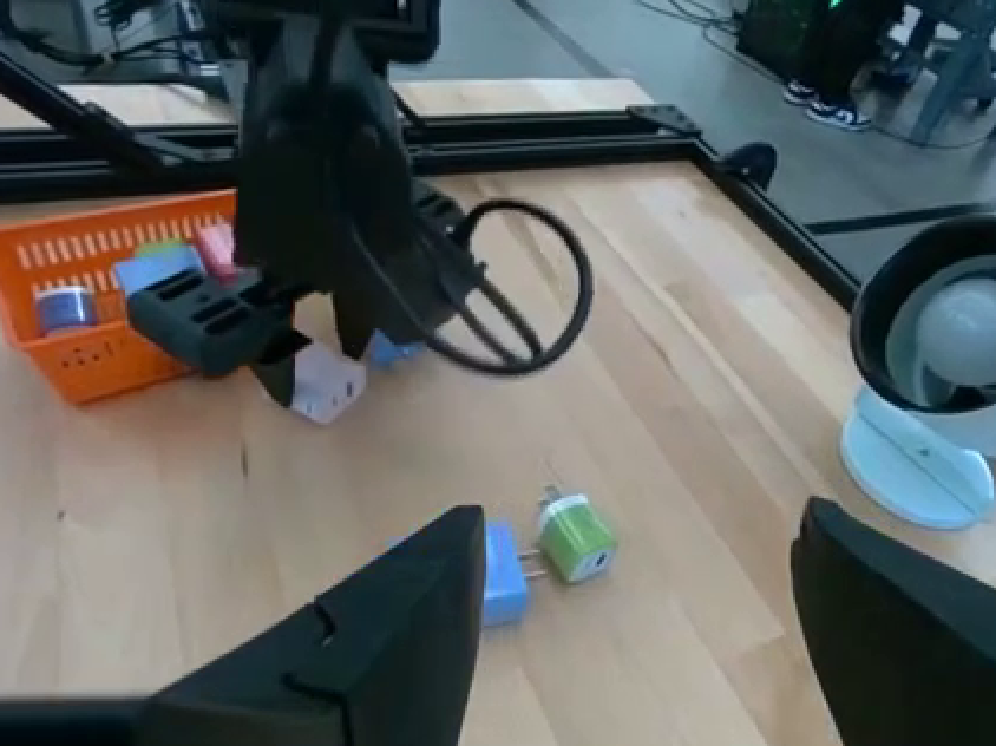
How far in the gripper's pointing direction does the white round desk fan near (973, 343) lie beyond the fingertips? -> 293 millimetres in the pointing direction.
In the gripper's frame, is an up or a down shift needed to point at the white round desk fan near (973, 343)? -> Move the gripper down.
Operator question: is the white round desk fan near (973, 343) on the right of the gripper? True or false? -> true
